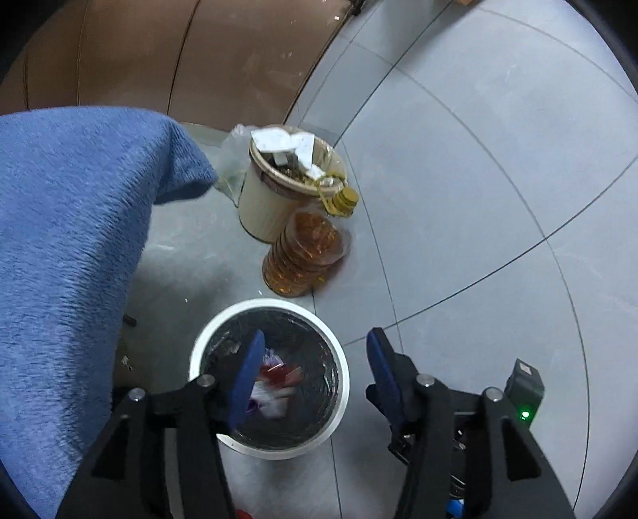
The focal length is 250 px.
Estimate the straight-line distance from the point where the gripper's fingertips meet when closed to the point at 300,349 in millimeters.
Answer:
328

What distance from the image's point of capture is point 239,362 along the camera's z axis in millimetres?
90

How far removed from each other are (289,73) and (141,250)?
763 millimetres

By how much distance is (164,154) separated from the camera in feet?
0.629

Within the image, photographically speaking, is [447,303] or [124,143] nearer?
[124,143]

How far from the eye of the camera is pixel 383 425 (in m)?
0.408

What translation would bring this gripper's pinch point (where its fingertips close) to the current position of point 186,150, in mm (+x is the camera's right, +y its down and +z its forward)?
(-148, -170, 99)

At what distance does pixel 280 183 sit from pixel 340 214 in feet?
0.529

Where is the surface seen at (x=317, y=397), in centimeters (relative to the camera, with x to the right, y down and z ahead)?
(0.4, 22.7, 39.1)

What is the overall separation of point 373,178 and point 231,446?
0.585 m

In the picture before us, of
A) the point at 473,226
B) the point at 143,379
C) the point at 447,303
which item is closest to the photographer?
the point at 473,226

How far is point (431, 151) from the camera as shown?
1.243 ft

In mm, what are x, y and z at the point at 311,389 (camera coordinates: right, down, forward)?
(-8, 224, 416)

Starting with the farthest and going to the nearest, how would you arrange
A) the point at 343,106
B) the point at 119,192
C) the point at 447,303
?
the point at 343,106
the point at 447,303
the point at 119,192

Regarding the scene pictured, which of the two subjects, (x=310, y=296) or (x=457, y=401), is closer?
(x=457, y=401)

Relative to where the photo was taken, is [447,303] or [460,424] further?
[447,303]

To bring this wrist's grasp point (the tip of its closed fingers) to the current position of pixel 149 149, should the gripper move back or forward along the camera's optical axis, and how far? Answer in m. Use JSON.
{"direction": "forward", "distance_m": 0.036}

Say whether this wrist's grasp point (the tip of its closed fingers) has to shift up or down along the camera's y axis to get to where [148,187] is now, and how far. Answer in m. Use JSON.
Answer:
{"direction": "up", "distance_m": 0.109}

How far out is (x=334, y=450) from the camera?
0.517 meters

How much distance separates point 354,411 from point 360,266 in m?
0.335

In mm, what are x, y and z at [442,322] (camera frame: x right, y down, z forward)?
(195, 83, 333)

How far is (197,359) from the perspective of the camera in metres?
0.283

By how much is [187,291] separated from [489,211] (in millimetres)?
660

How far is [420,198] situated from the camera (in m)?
0.404

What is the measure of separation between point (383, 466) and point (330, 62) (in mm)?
1003

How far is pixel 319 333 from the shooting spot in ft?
1.313

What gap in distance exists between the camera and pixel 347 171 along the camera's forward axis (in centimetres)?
63.9
